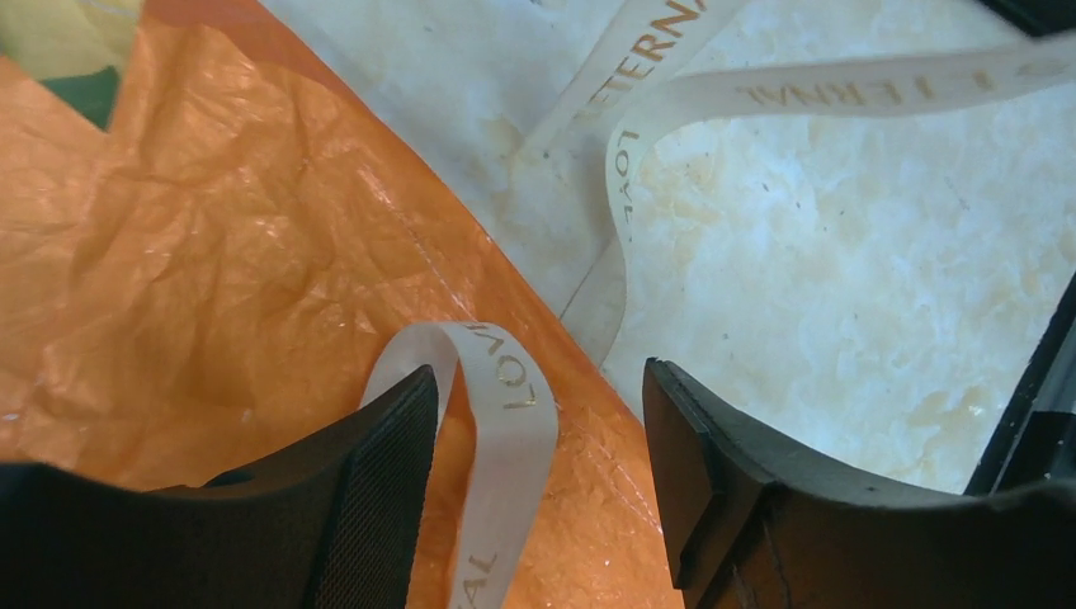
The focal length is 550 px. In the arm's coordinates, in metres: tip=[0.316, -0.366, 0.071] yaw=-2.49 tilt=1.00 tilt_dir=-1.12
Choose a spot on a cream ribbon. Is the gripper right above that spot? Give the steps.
Cream ribbon: pixel (509, 396)
Spot straight below the gripper: (545, 375)
Error right in the image ~ -0.010 m
Error up in the image ~ -0.005 m
Image right, in the arm's axes = (cos(yaw), sin(yaw)) = (cos(-2.49), sin(-2.49)) = (-0.795, -0.606)
Image up, in the arm's axes = (-sin(yaw), cos(yaw)) = (0.606, -0.795)
Move = error right * image right + error up * image up = -0.010 * (-0.795, -0.606) + (-0.005) * (0.606, -0.795) = (0.005, 0.010) m
Target = tip + move = (0.316, -0.366) + (0.005, 0.010) = (0.321, -0.356) m
Distance to move = sqrt(0.005**2 + 0.010**2) = 0.011 m
Lined up (within 0.02 m)? 0.011 < 0.02, so yes
